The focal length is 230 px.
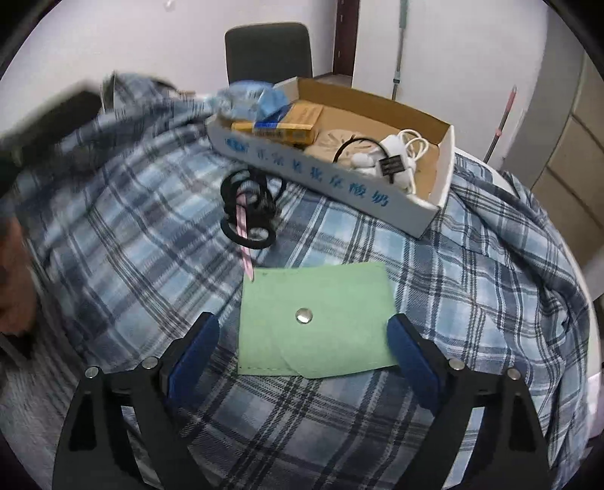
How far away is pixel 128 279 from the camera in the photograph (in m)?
0.14

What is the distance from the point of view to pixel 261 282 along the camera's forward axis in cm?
14.5

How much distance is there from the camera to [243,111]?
200 millimetres

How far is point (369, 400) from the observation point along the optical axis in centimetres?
10.7

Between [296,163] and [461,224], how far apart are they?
16.6 cm

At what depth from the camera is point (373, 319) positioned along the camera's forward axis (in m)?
0.13

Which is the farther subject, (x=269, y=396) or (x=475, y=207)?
(x=475, y=207)

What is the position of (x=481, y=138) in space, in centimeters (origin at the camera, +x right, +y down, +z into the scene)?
(95.1, -60.0, 83.7)

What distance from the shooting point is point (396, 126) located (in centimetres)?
26.6

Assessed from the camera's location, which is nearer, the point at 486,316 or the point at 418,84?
the point at 486,316

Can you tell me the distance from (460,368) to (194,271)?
162 millimetres

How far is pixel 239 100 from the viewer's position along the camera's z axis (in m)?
0.19

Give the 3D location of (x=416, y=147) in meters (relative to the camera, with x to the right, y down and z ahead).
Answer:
(0.144, -0.130, 0.241)

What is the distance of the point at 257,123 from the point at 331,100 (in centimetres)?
15.6

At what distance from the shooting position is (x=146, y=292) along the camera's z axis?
140 millimetres

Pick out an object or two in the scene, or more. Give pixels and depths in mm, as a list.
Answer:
- plaid shirt [472,271]: 157 mm
- whole green snap pouch [315,324]: 128 mm

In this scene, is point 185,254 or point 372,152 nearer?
point 185,254

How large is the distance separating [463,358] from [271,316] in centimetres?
13.1
